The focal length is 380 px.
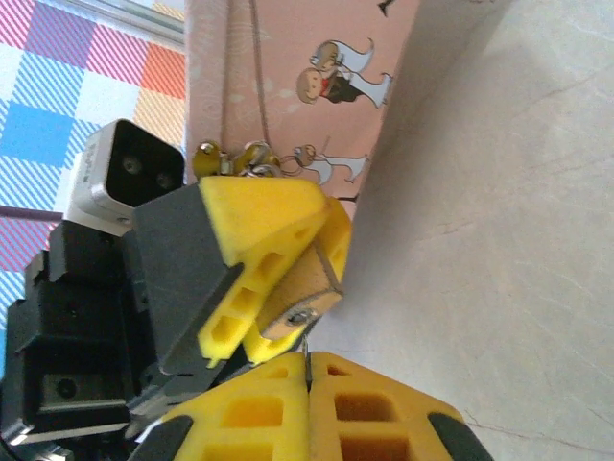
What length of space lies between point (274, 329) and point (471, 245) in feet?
0.310

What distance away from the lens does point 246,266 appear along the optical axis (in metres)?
0.108

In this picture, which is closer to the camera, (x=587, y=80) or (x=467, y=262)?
(x=587, y=80)

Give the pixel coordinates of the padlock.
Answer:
(299, 288)

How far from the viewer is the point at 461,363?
15.7cm

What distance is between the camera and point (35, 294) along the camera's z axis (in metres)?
0.113

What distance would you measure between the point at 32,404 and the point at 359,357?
16.3cm

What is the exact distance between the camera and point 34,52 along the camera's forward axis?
23.71 inches

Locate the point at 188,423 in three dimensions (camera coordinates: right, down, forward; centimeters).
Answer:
(-1.9, 3.2, 6.2)

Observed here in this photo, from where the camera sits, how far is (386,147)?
233 mm

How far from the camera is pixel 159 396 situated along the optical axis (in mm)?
116

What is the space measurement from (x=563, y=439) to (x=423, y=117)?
0.512ft

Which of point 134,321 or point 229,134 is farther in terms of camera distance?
point 229,134

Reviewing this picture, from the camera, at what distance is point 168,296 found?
0.113 m

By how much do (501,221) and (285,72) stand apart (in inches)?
4.15

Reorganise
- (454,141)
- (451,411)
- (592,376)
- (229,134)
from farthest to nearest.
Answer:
(454,141), (229,134), (592,376), (451,411)

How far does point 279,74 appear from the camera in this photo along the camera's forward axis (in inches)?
5.89

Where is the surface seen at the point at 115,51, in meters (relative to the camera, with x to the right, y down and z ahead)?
(-0.327, -0.316, 0.654)
